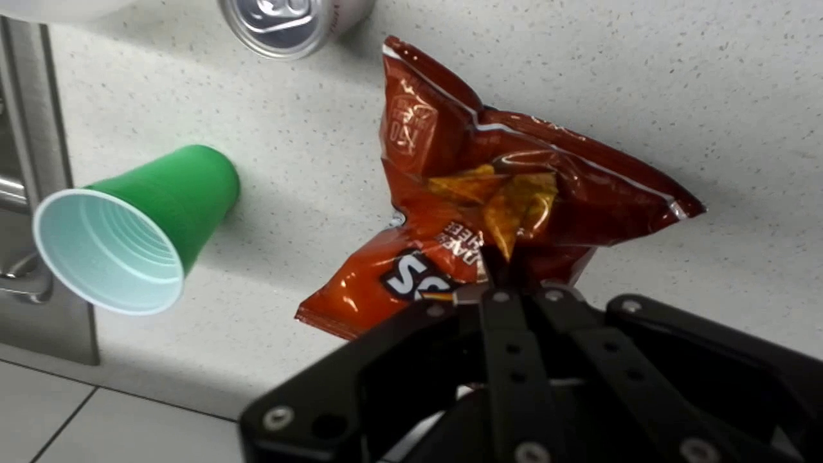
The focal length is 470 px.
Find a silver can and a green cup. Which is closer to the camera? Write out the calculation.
Silver can: at (284, 27), depth ≈ 22.0 cm
Green cup: at (124, 229), depth ≈ 33.7 cm
Depths: 22.0 < 33.7
Closer to the camera: silver can
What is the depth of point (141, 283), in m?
0.328
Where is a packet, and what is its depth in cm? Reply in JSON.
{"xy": [476, 184], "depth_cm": 16.3}
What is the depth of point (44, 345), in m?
0.524
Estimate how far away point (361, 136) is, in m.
0.354
